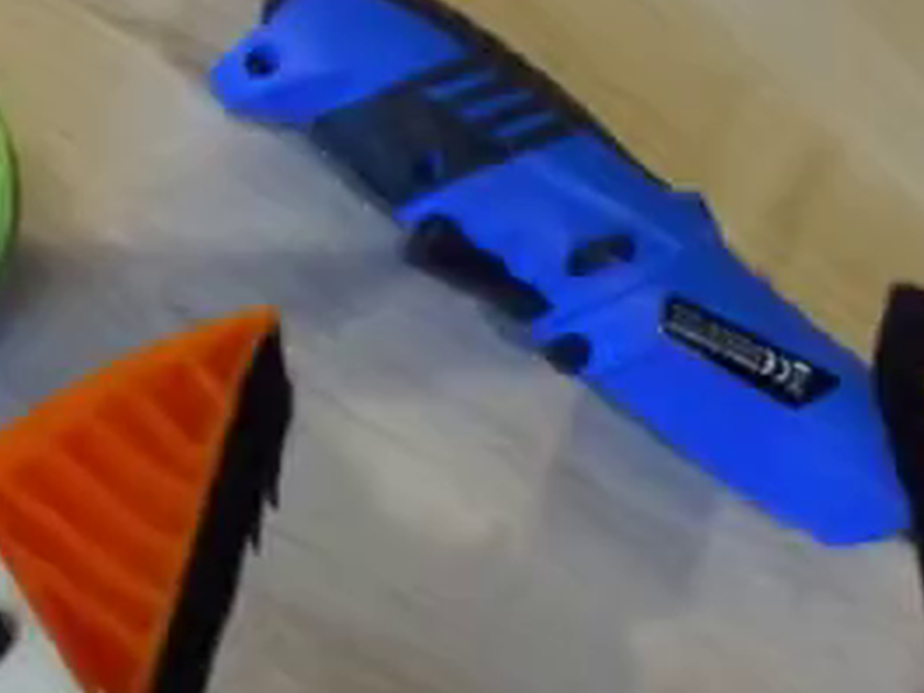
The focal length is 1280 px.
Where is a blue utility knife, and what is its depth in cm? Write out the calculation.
Pixel: (544, 222)
Opposite edges: (528, 336), (657, 175)
Size in the image = sqrt((657 - 528)^2 + (336 - 175)^2) = 206 px
True size: about 4.8 cm
Distance = focal length * true size / size in the image = 1280 * 4.8 / 206 = 29.8 cm
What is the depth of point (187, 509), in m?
0.139
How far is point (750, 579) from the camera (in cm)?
34.9
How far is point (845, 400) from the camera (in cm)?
30.5
